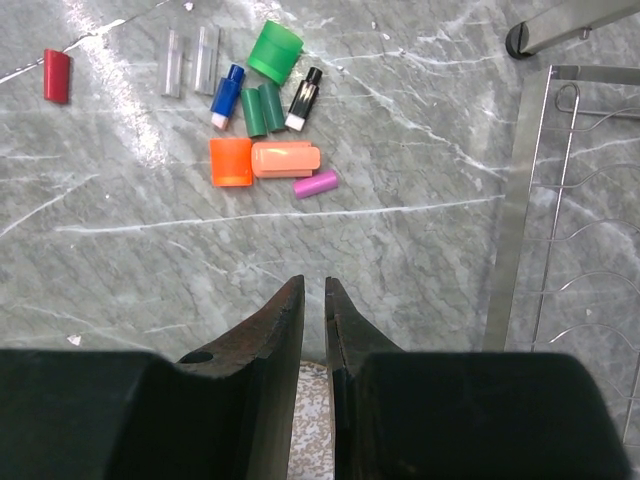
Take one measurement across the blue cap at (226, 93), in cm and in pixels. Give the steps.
Actual span ≈ 3.3 cm
Edges: (219, 113), (238, 66)
Apparent span = √((238 − 219)² + (113 − 66)²) = 51 px
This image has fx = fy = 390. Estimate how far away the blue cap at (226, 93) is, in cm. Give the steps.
Depth = focal length × actual span ÷ apparent span = 390 × 3.3 ÷ 51 = 25.2 cm
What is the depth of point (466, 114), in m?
0.277
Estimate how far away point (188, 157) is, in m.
0.267
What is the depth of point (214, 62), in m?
0.258
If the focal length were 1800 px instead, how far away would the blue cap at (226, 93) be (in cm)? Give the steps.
Depth = focal length × actual span ÷ apparent span = 1800 × 3.3 ÷ 51 = 116.5 cm
